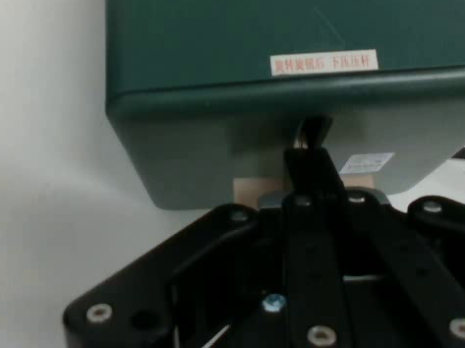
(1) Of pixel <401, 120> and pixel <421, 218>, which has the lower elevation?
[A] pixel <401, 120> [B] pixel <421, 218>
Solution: A
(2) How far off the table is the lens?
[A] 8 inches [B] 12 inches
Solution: B
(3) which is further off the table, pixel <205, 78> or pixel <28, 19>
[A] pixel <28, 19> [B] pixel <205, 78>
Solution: B
